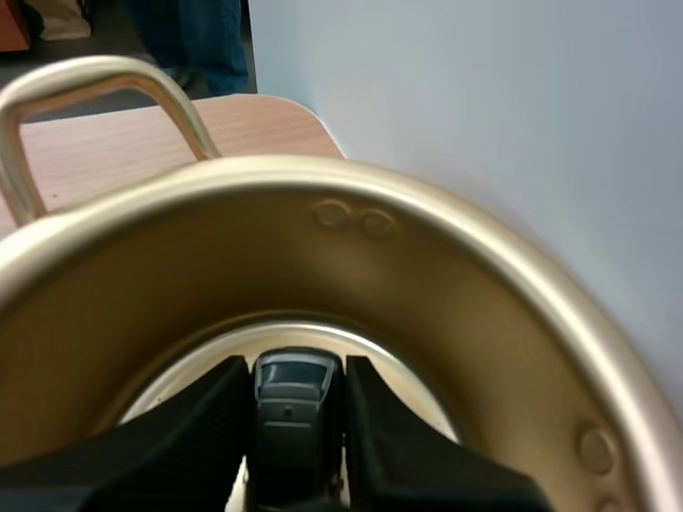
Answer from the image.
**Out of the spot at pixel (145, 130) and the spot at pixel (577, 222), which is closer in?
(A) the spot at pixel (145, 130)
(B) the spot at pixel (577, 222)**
(B) the spot at pixel (577, 222)

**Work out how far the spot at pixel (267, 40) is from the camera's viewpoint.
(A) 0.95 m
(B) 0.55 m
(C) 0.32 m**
(C) 0.32 m

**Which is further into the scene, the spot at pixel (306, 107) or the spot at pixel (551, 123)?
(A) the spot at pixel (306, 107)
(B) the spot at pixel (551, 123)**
(A) the spot at pixel (306, 107)

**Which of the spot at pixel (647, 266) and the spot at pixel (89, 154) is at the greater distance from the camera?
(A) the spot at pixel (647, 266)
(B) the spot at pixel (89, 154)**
(B) the spot at pixel (89, 154)

